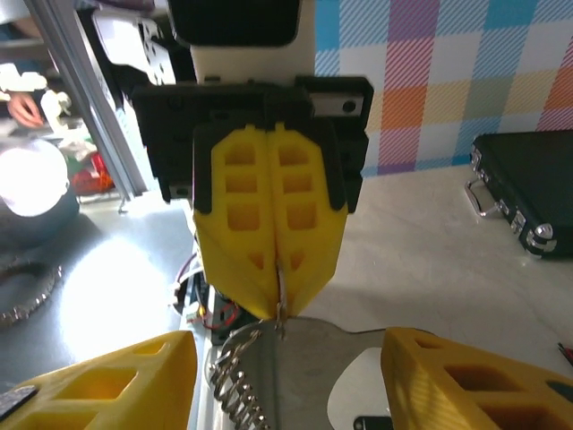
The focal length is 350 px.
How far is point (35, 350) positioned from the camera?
1.648ft

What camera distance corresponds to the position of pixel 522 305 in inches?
18.84

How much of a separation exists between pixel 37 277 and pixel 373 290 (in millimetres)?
576

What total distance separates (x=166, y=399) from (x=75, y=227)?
2.500ft

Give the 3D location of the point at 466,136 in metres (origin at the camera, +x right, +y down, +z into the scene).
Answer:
(0.405, -0.175, 0.770)

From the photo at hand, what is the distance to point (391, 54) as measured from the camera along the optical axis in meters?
0.645

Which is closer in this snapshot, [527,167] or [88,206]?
[527,167]

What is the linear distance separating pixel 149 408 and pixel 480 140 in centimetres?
77.7

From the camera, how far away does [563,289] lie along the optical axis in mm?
490

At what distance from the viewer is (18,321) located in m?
0.546

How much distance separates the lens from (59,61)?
23.30 inches

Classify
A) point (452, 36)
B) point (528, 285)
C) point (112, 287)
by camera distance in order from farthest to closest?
point (452, 36) → point (112, 287) → point (528, 285)

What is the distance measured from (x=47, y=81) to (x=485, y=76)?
3.854ft

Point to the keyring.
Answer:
[235, 385]

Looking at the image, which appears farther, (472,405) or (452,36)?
(452,36)

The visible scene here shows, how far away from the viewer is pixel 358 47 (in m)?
0.632

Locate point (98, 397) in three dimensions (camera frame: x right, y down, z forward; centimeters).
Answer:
(-3.7, 3.7, 7.1)

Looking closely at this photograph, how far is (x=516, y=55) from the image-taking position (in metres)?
0.666
